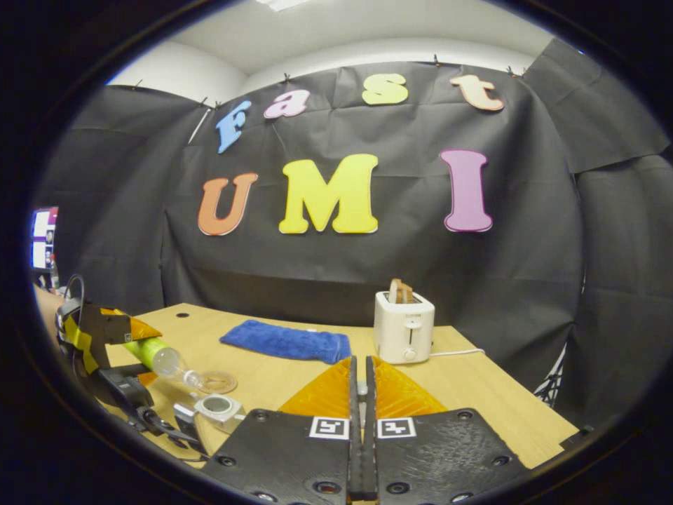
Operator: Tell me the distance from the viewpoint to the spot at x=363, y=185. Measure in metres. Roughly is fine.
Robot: 0.68
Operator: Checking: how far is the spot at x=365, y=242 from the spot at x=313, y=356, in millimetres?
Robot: 387
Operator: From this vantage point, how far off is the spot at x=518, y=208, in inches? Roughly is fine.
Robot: 19
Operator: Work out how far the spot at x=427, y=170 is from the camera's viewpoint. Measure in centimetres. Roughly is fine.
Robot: 59
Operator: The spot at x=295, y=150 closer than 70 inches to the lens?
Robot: yep
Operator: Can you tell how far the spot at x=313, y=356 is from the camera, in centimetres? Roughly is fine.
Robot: 50
